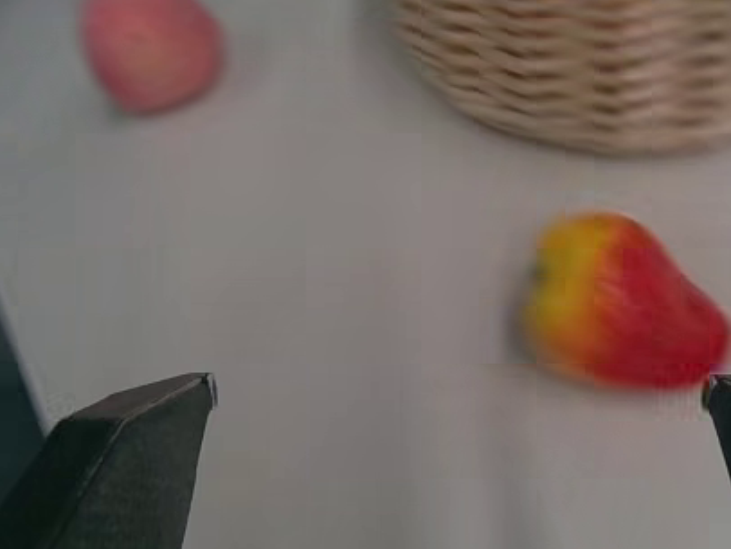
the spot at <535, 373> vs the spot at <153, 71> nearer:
spot at <535, 373>
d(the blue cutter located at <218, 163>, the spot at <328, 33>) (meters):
not visible
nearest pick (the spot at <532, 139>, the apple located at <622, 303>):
apple located at <622, 303>
